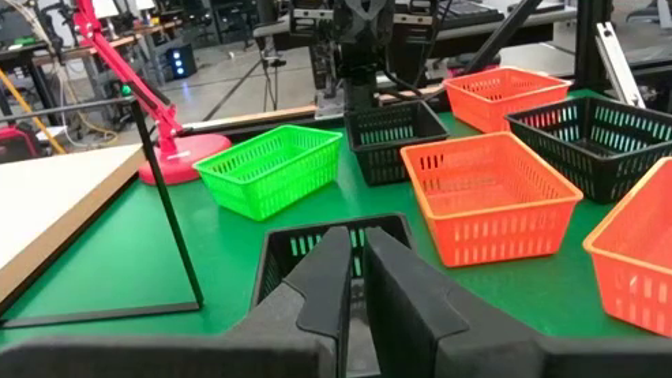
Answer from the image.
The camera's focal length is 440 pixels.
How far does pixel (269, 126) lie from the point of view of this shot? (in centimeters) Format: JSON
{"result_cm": 80.2}
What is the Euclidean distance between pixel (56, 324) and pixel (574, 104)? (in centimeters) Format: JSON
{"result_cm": 62.0}
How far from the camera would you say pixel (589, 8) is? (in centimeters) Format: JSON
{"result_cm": 70.8}
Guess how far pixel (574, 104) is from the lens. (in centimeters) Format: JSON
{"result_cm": 55.9}
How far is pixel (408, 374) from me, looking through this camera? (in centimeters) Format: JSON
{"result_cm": 7.2}
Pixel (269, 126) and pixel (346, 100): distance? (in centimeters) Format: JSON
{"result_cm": 15.3}
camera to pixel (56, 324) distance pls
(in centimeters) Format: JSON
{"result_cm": 39.0}
